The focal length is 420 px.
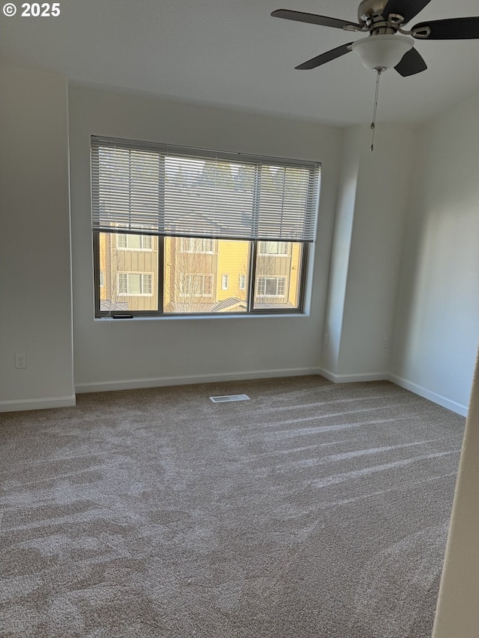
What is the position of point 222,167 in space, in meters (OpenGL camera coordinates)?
(-0.16, 1.39, -3.88)

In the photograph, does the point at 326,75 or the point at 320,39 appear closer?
the point at 320,39

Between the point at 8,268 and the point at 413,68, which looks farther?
the point at 8,268

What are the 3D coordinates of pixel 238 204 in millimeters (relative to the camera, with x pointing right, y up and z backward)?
(-7, 1091, -3988)

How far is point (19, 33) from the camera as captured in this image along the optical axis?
100 inches

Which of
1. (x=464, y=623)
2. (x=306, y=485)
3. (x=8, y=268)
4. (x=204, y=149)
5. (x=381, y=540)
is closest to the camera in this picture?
(x=464, y=623)

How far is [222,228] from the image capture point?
3.97 metres

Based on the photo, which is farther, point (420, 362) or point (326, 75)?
point (420, 362)

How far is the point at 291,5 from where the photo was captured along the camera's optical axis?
7.72 ft

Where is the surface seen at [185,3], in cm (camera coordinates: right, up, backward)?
(-30, 174, -232)

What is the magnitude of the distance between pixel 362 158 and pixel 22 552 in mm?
3939

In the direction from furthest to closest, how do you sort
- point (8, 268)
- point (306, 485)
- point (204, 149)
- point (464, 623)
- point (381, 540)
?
point (204, 149) → point (8, 268) → point (306, 485) → point (381, 540) → point (464, 623)

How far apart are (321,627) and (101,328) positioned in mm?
2842

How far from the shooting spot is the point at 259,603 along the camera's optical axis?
1.68 m

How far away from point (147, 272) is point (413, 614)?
10.1ft

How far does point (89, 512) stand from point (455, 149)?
3939 millimetres

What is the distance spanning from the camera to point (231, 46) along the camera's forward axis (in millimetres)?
2724

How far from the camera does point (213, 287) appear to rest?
411 centimetres

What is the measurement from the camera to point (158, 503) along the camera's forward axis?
7.47 feet

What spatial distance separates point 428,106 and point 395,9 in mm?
2219

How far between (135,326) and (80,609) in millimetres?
2461

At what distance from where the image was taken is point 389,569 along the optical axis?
190 cm

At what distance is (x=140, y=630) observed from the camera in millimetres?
1539
